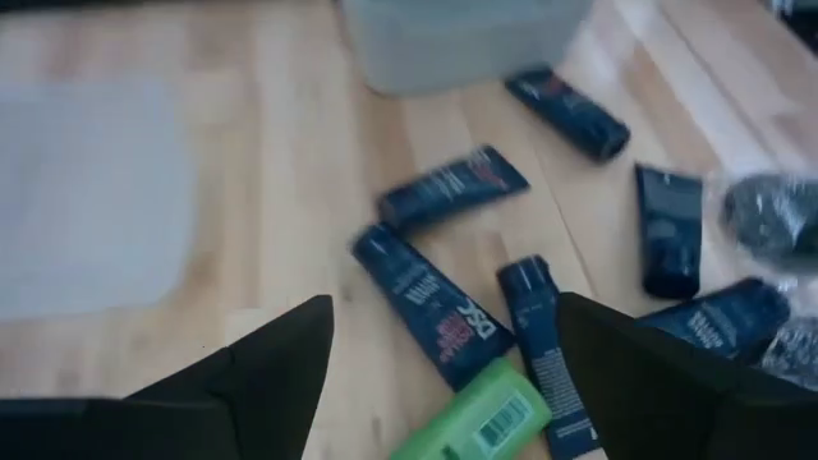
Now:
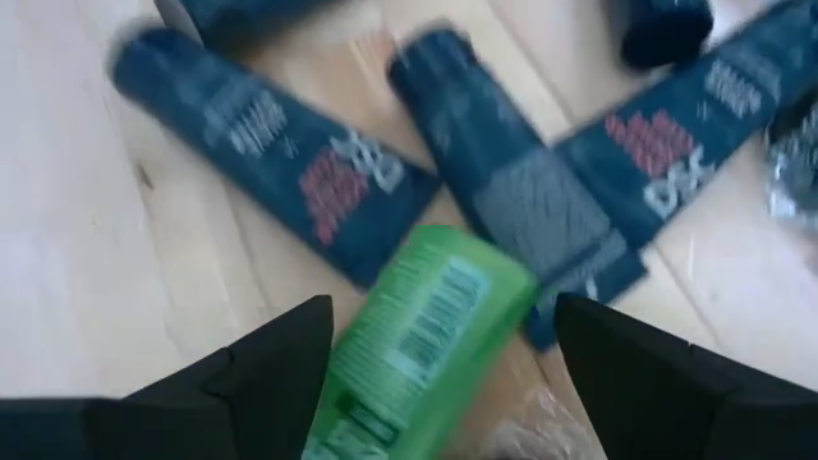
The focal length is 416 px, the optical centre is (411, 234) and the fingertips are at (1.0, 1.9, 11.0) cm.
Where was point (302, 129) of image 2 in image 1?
[445, 297]
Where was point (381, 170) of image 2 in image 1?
[482, 327]
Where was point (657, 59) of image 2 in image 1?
[665, 295]
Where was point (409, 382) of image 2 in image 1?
[482, 453]
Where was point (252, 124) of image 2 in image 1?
[419, 290]
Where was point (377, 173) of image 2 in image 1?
[480, 327]
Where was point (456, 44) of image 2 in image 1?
[541, 267]
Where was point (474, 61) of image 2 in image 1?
[549, 282]
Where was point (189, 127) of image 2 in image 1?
[386, 283]
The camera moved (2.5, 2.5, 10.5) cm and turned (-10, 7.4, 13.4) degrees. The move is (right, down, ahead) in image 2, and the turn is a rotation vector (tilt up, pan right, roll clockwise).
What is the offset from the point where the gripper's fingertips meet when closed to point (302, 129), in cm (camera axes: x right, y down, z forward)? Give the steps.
Same point in image 1: (445, 297)
Lens distortion: small
Corrected for the turn = (445, 297) rotated by (10, -7.4, -13.4) degrees = (397, 221)
Shift in x = 397 - 302 = 95 px
Pixels from centre = 397 - 411 = -14 px
Depth = (focal length * move right - pixels from centre * move ahead) / shift = (416 * 2.5 - (-14) * 10.5) / 95 = (1040 - (-147)) / 95 = 1187 / 95 = 12.5 cm
Right of the camera = (x - centre x) * depth / focal length = (302 - 411) * 12.5 / 416 = -3.3 cm
Down from the camera = (y - centre y) * depth / focal length = (129 - 234) * 12.5 / 416 = -3.2 cm
From the fingertips = (right, down, depth) - fingertips = (-3.3, -3.2, 12.5) - (1.0, 1.9, 11.0) = (-4.3, -5.1, 1.5) cm
Between the fingers? no
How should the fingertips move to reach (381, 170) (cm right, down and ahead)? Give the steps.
Same point in image 1: (482, 327)
Lens distortion: small
Corrected for the turn = (482, 327) rotated by (10, -7.4, -13.4) degrees = (438, 241)
Shift in y = 241 - 170 = 71 px
Pixels from centre = 241 - 234 = 7 px
Depth = (focal length * move down - pixels from centre * move ahead) / shift = (416 * 2.5 - 7 * 10.5) / 71 = (1040 - 73.5) / 71 = 966.5 / 71 = 13.6 cm
Right of the camera = (x - centre x) * depth / focal length = (381 - 411) * 13.6 / 416 = -1.0 cm
Down from the camera = (y - centre y) * depth / focal length = (170 - 234) * 13.6 / 416 = -2.1 cm
From the fingertips = (right, down, depth) - fingertips = (-1.0, -2.1, 13.6) - (1.0, 1.9, 11.0) = (-2.0, -4.0, 2.6) cm
Between the fingers? no
